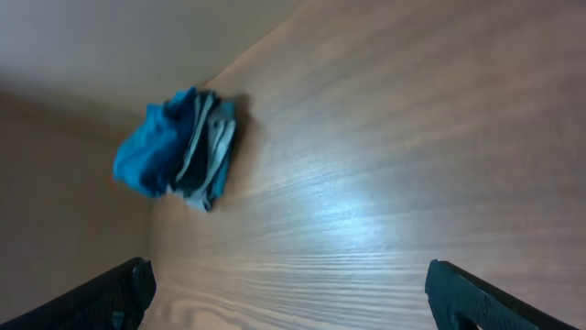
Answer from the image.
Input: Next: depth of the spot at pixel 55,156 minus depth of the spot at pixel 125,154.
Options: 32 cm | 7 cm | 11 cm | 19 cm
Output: 19 cm
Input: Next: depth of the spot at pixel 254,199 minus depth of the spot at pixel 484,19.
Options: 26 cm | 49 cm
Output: 26 cm
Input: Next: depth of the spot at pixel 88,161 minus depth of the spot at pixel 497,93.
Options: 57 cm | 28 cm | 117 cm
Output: 57 cm
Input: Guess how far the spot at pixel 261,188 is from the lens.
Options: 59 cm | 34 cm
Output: 59 cm
